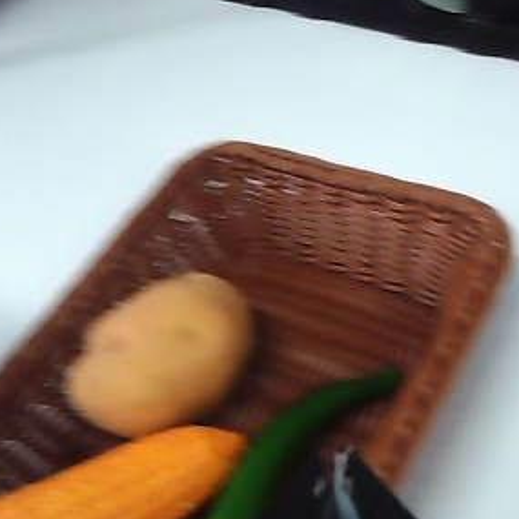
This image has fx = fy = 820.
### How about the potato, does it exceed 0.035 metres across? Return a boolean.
true

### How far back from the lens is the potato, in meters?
0.370 metres

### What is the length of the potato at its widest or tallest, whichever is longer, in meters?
0.092 metres

